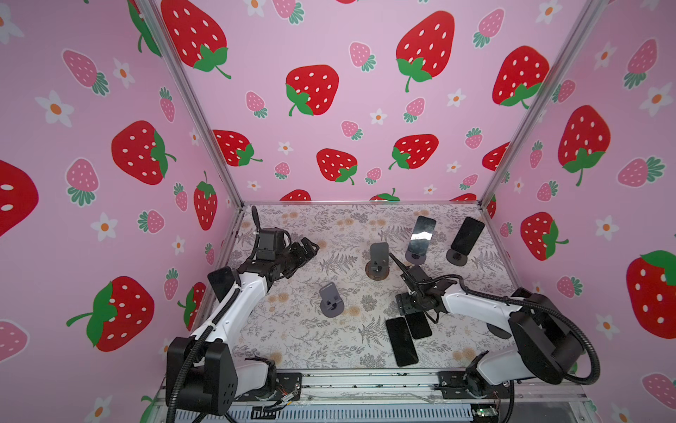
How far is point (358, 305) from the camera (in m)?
0.917
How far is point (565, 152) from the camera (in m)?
0.801
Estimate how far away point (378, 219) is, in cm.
117.4
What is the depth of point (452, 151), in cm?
106.3
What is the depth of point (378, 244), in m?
0.928
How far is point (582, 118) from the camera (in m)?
0.743
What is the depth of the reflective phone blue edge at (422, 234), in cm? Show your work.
True size ≈ 14.4 cm
Edges: (417, 253), (427, 216)
Size in pixels = √((427 - 417)² + (253 - 216)²) = 38 px
Focal length ≈ 260 px
Distance = focal length × true size / size in pixels = 260 × 14.4 / 38 = 98.5 cm
